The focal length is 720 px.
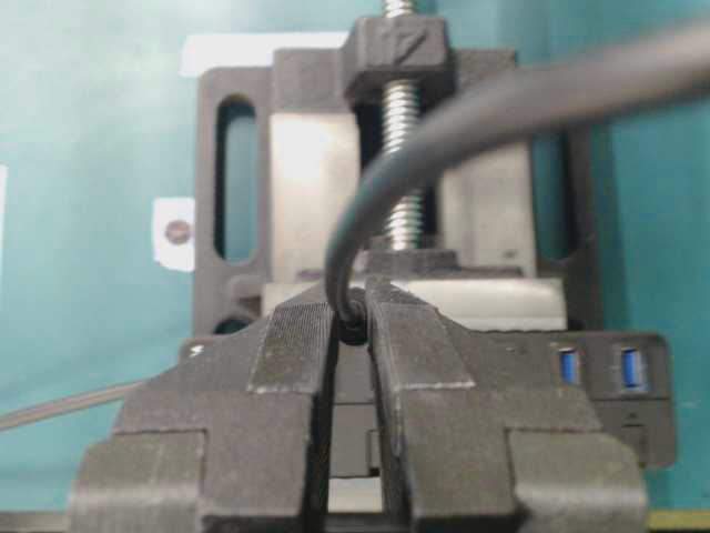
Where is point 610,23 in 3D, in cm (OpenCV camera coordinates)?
(11.3, -10.9, 31.3)

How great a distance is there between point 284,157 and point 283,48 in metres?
0.045

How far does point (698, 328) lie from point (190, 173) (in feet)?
0.713

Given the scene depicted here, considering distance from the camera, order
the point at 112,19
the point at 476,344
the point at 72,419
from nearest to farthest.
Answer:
the point at 476,344
the point at 72,419
the point at 112,19

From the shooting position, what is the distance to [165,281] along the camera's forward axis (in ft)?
0.941

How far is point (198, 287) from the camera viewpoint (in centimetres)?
27.8

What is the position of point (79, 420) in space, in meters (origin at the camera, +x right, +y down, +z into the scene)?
(-0.105, 0.056, 0.278)

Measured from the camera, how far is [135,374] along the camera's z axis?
0.921 feet

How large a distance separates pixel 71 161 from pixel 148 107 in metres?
0.038

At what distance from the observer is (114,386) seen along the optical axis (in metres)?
0.239

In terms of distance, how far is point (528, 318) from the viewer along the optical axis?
0.237 m

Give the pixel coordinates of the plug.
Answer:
(351, 324)

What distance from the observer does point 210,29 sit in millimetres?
304

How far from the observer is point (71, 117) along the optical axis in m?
0.296

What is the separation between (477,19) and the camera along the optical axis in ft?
1.023

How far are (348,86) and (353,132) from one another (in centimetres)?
1.7

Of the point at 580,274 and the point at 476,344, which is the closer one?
the point at 476,344
